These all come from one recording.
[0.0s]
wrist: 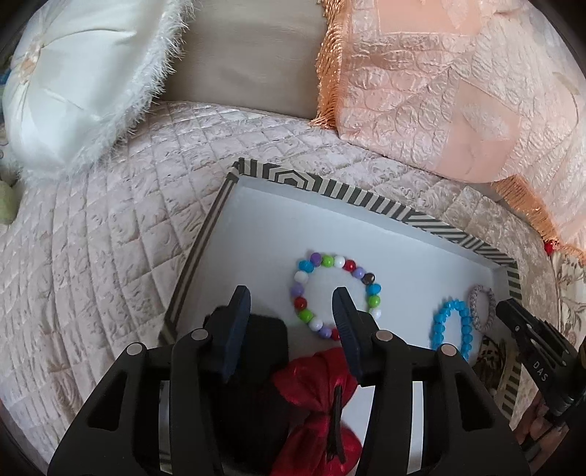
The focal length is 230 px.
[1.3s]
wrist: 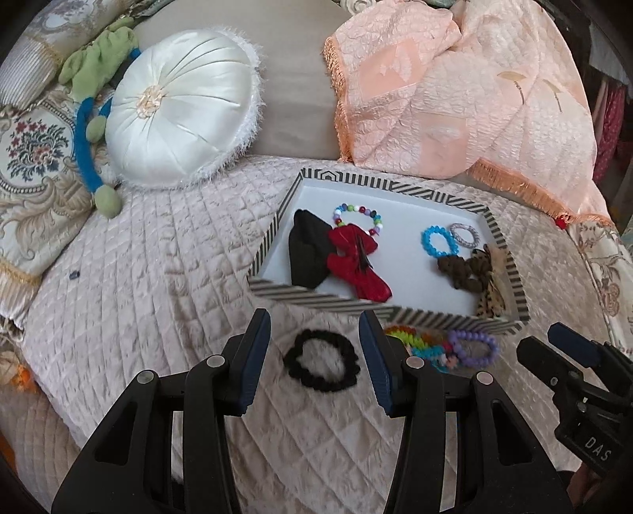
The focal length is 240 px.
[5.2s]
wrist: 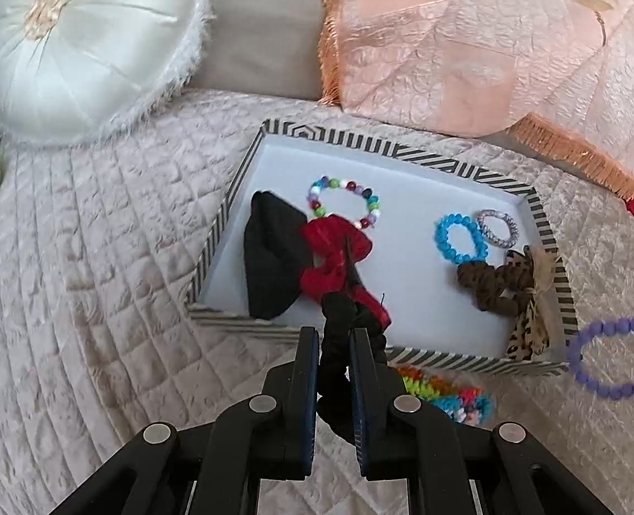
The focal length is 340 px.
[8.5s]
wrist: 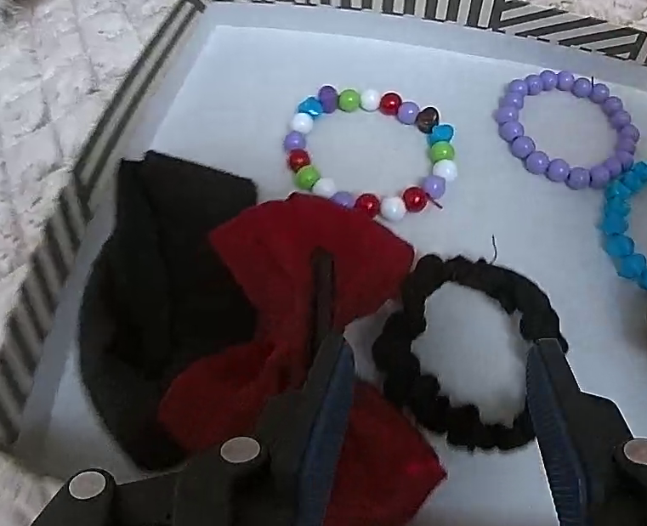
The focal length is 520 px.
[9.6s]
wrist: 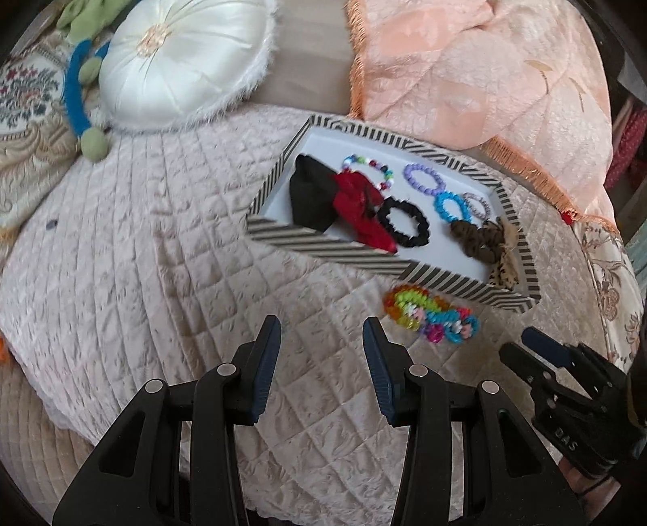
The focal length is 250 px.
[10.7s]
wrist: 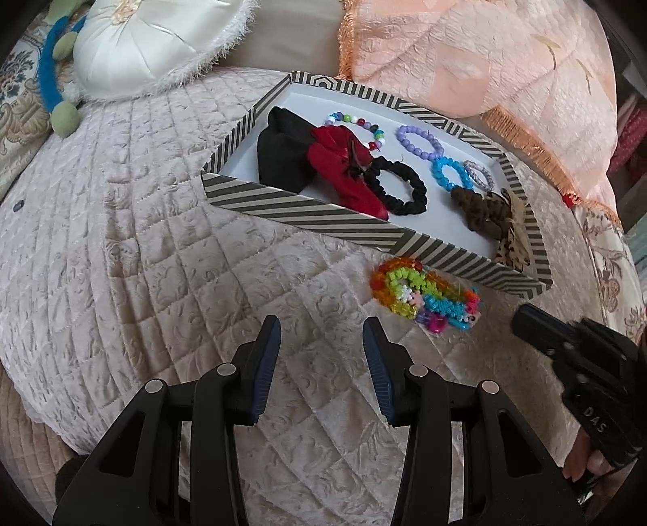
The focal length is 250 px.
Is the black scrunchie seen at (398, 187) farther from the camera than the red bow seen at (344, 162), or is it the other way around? The black scrunchie.
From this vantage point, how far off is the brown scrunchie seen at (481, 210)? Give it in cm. 20.7 centimetres.
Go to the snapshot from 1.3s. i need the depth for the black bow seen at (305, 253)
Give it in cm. 24.6 centimetres.
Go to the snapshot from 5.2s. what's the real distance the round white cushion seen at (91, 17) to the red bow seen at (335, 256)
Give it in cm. 38.9 centimetres.
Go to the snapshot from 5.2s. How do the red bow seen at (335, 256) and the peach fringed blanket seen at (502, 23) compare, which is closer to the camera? The red bow.
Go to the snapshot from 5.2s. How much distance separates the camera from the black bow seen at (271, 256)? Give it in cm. 23.7 centimetres.
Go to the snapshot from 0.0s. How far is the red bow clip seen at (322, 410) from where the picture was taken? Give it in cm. 9.9 centimetres.
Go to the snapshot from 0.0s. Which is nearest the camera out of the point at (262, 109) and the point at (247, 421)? The point at (247, 421).
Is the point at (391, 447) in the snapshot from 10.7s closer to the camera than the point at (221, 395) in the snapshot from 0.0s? No.
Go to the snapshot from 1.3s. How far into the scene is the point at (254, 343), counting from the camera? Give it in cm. 8.9 centimetres.
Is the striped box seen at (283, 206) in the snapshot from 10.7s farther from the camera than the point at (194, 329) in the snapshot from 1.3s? No.
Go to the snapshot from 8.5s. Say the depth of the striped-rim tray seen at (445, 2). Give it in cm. 21.4 centimetres.
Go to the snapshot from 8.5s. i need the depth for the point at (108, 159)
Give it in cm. 19.2 centimetres.
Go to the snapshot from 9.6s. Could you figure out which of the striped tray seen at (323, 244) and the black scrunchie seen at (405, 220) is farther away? The black scrunchie.
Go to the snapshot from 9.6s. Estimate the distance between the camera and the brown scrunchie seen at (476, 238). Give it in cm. 24.7 centimetres.
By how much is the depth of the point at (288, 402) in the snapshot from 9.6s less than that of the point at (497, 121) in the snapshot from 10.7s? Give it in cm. 16.9 centimetres.
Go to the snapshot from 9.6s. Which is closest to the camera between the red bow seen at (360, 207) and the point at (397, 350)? The point at (397, 350).
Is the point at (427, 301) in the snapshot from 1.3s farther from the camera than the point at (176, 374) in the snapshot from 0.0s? Yes.
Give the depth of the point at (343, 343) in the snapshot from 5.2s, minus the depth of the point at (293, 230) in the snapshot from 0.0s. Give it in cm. -5.4 centimetres.
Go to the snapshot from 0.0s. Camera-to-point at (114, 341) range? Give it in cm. 12.3 centimetres.
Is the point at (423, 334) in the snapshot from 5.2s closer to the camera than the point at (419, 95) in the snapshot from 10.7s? Yes.
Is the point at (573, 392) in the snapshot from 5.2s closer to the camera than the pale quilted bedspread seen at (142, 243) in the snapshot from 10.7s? No.
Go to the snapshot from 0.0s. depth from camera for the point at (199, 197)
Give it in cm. 18.9 centimetres.
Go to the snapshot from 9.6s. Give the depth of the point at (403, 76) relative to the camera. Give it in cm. 33.5 centimetres.
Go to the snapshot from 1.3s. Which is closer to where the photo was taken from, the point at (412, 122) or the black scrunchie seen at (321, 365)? The black scrunchie seen at (321, 365).
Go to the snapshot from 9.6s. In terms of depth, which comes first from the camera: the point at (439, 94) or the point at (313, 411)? The point at (313, 411).
